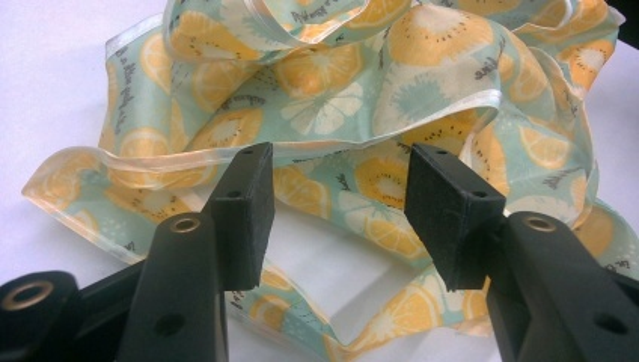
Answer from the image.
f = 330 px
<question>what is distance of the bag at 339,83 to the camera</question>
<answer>6 in</answer>
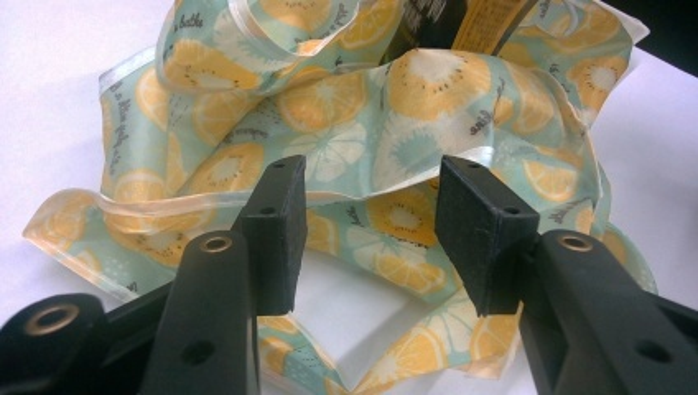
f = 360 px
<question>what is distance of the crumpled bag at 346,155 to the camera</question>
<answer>6 in</answer>
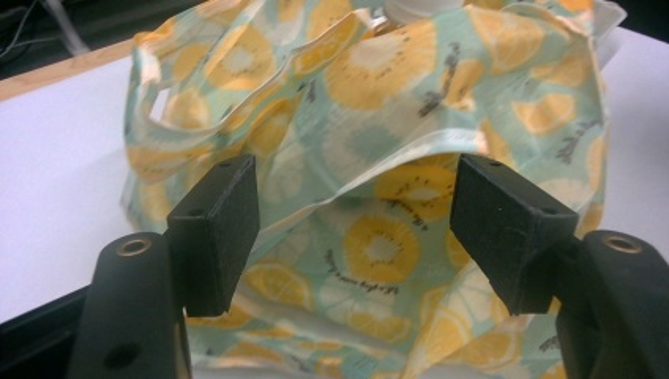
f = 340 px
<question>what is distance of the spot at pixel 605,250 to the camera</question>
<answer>3 in</answer>
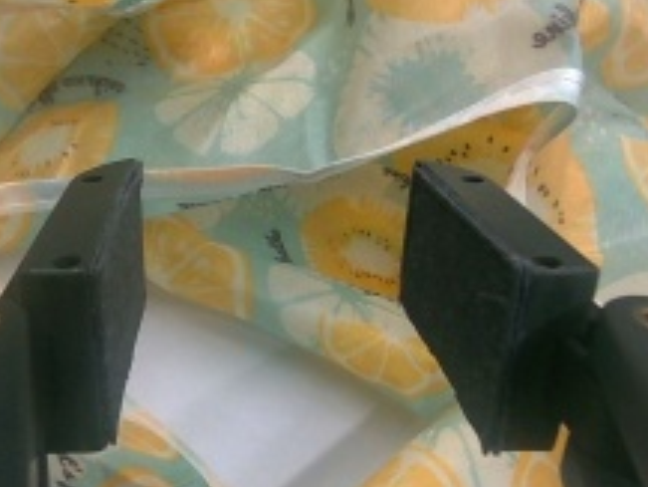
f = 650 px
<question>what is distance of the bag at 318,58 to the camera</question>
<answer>6 in</answer>
